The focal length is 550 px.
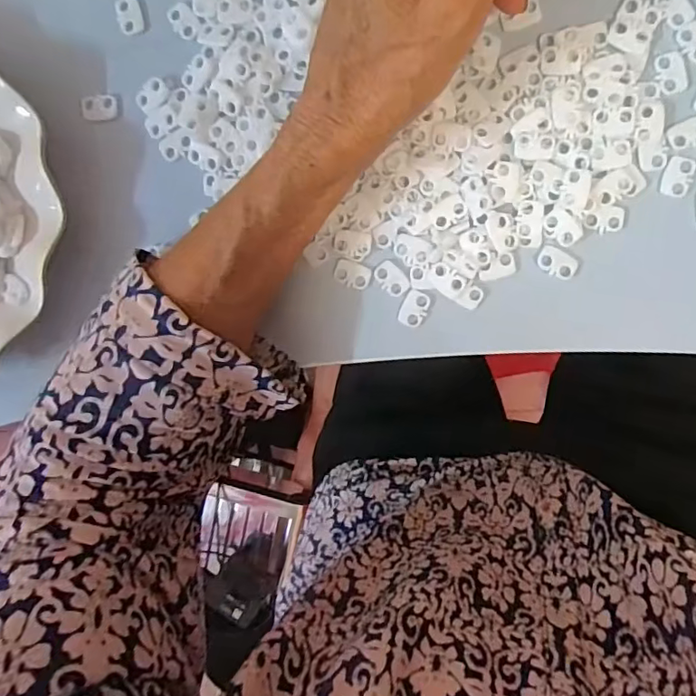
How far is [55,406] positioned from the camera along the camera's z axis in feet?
0.848

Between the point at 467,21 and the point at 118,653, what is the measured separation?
265 mm

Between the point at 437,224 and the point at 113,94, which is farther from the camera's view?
the point at 113,94

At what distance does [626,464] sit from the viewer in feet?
1.548

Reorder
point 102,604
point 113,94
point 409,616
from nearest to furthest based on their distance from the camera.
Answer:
point 102,604
point 409,616
point 113,94

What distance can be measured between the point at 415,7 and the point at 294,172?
7.5cm

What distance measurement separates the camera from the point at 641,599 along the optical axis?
10.77 inches

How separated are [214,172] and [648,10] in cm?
21.9

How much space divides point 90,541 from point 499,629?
195mm

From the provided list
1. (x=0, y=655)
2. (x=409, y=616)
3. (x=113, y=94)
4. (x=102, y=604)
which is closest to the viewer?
(x=0, y=655)

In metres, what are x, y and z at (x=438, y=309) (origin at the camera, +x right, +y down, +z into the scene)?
(0.046, -0.020, 0.266)

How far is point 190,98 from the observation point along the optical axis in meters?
0.279

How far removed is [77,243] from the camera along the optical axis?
305 mm

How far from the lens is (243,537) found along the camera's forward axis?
3.038 feet

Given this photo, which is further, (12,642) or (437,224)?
(437,224)

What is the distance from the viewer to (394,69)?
0.189 meters

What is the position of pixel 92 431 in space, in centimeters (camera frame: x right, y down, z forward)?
(-10.8, 3.4, 25.7)

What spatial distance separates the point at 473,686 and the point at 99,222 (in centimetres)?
28.9

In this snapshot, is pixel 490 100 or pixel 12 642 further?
pixel 490 100

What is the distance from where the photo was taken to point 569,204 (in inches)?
9.35

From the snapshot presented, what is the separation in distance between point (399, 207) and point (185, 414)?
0.137 metres

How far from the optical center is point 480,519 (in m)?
0.367

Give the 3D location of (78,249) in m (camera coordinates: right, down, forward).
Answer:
(-0.139, -0.054, 0.306)
